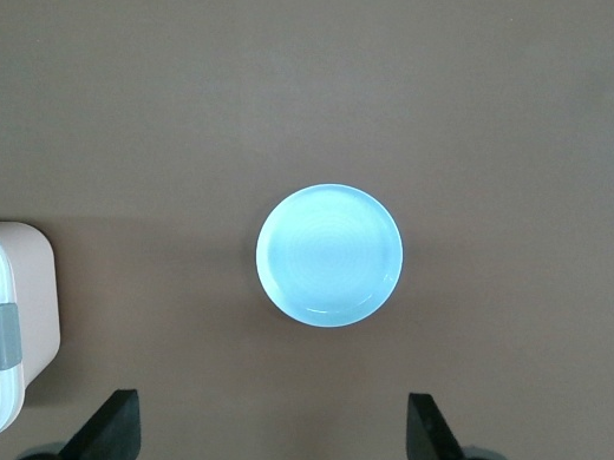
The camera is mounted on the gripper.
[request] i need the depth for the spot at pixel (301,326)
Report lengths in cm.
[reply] 60.7
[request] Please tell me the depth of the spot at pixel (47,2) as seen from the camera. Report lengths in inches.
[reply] 21.6
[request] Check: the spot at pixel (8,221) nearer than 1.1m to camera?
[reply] yes
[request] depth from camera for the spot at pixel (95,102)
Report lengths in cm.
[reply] 56.3
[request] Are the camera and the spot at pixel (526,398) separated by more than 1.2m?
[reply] no
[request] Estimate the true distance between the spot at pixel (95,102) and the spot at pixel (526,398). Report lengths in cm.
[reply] 69.2
